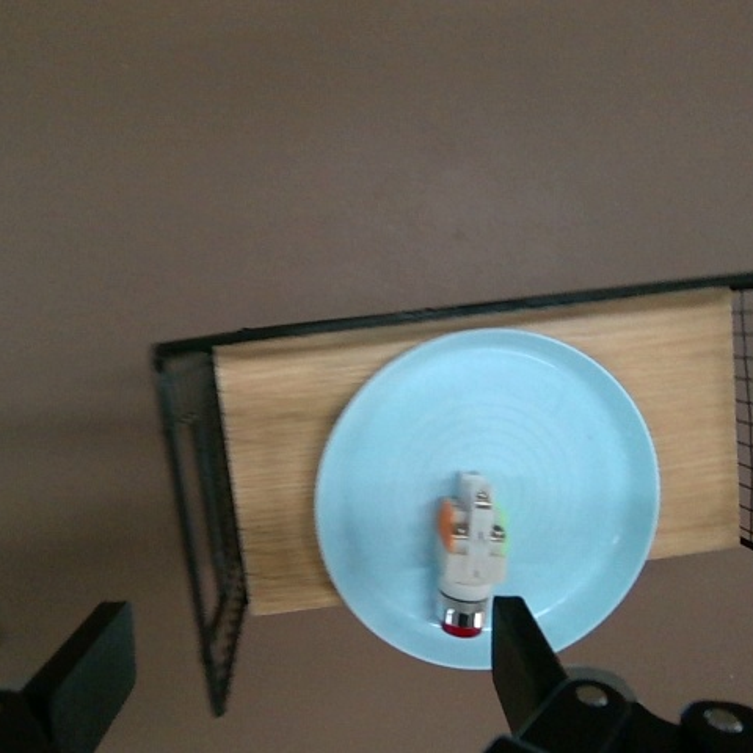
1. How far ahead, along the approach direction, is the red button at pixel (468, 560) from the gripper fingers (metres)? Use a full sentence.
The gripper's remaining advance to be level with the red button at pixel (468, 560) is 0.165 m.
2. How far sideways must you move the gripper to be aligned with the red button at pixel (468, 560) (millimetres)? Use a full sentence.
The side-to-side move that centers the gripper on the red button at pixel (468, 560) is 72 mm right.
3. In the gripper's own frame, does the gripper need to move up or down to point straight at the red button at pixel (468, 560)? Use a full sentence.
To aim directly at the red button at pixel (468, 560), the end effector must shift, in its own frame, down.
